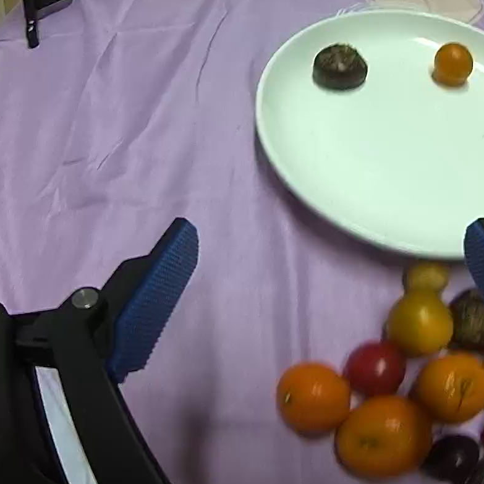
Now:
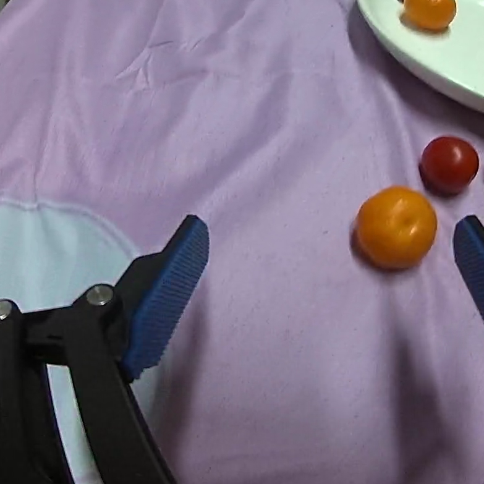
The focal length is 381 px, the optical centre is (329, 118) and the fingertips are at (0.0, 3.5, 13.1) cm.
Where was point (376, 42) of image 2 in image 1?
[270, 166]
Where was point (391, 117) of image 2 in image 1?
[282, 252]
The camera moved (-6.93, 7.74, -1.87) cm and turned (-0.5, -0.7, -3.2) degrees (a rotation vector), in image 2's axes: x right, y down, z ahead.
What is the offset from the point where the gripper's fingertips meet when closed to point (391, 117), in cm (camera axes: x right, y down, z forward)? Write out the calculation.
Same point in image 1: (282, 252)
Lens distortion: small
Without the rotation = (282, 252) rotated by (0.5, 0.7, 3.2) degrees = (280, 245)
Disparity in y = 245 - 117 = 128 px
Pixels from centre = 245 - 118 = 127 px
Depth = (focal length * move down - pixels from centre * move ahead) / disparity = (381 * 7.74 - 127 * (-1.87)) / 128 = (2948.94 - (-237.49)) / 128 = 3186.43 / 128 = 24.9 cm
Right of the camera = (x - centre x) * depth / focal length = (391 - 329) * 24.9 / 381 = 4.1 cm
Down from the camera = (y - centre y) * depth / focal length = (117 - 118) * 24.9 / 381 = -0.1 cm
Offset = (right, down, depth) - fingertips = (4.1, -0.1, 24.9) - (0.0, 3.5, 13.1) = (4.1, -3.6, 11.8) cm
Between the fingers? no
